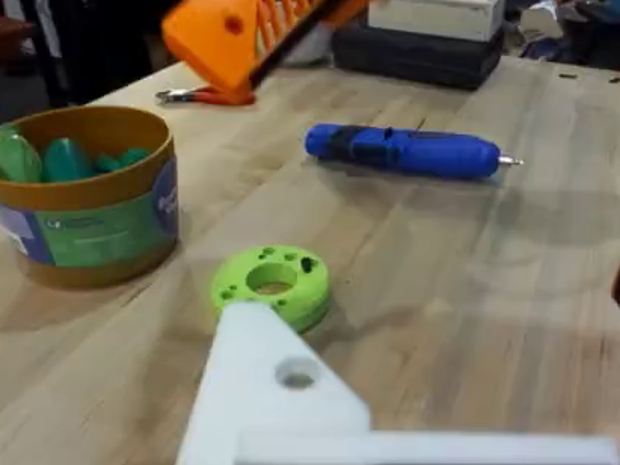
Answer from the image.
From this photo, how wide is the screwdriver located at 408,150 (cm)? My estimate is 4.4 cm.
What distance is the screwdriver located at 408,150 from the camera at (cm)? Depth: 56.2 cm.
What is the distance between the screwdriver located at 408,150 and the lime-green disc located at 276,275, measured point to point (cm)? It's about 21.2 cm.
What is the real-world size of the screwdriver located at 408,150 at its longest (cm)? I make the screwdriver located at 408,150 about 23.6 cm.
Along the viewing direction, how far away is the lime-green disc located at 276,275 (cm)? About 42.7 cm.
